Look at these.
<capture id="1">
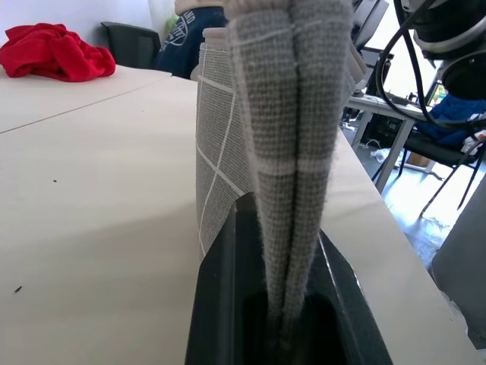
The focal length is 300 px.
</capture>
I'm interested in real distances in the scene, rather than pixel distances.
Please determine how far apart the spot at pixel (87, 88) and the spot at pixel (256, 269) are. 20.0 inches
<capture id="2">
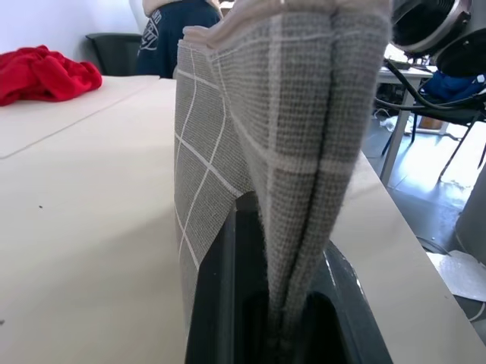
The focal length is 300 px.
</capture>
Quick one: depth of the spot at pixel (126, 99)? 20.2 inches
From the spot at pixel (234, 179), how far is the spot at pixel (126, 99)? 18.9 inches
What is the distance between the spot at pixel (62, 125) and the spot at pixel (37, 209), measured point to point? 8.2 inches
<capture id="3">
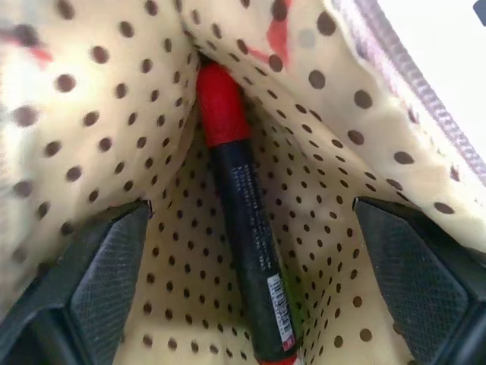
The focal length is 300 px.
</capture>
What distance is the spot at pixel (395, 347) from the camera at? 3.5 inches
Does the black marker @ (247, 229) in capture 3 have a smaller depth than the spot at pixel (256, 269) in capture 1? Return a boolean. false
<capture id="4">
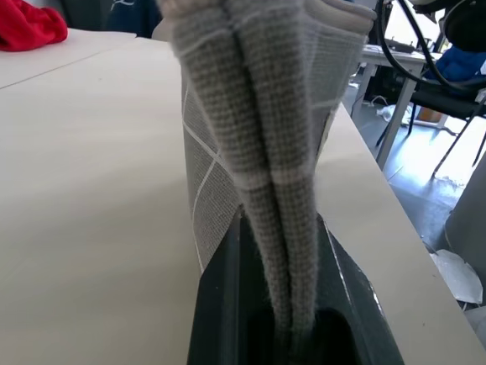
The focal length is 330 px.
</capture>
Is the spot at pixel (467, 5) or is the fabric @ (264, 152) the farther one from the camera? the spot at pixel (467, 5)
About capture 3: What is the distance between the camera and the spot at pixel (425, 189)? 2.6 inches
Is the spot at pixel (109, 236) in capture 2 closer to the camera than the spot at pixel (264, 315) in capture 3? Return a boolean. false
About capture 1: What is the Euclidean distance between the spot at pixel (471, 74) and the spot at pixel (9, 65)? 23.7 inches
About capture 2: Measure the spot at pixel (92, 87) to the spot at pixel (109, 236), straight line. 19.0 inches
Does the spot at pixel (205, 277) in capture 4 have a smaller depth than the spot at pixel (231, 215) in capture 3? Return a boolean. true
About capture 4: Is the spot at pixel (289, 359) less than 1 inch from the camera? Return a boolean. false
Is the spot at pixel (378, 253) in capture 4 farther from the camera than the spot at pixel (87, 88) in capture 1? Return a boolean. false
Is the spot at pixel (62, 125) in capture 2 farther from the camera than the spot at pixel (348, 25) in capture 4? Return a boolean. true
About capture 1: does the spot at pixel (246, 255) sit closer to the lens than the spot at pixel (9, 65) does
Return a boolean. true
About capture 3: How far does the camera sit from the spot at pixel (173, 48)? 3.6 inches
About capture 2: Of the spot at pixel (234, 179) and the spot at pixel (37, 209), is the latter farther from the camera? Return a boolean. true
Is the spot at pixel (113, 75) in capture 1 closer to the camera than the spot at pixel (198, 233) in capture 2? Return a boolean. false
